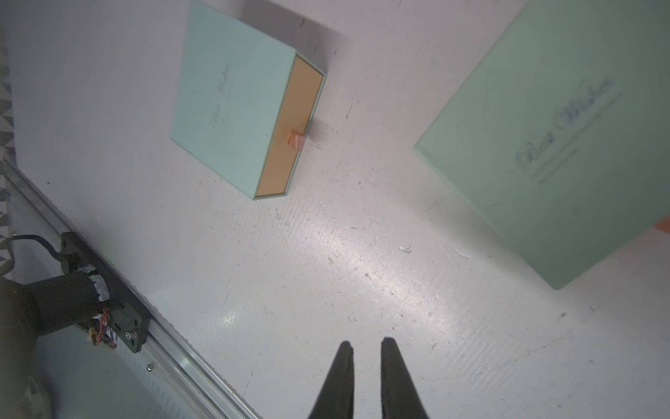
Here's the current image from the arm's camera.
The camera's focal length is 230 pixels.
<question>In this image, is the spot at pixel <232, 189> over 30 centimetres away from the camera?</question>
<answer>No</answer>
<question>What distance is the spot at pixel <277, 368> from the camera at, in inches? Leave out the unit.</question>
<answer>8.6</answer>
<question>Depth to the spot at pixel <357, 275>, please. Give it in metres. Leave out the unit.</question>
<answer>0.173</answer>
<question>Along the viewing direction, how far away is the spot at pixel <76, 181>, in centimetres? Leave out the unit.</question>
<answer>30.8</answer>
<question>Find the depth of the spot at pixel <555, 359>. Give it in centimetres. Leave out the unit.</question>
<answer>13.6</answer>
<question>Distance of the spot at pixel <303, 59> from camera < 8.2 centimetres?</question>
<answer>No</answer>
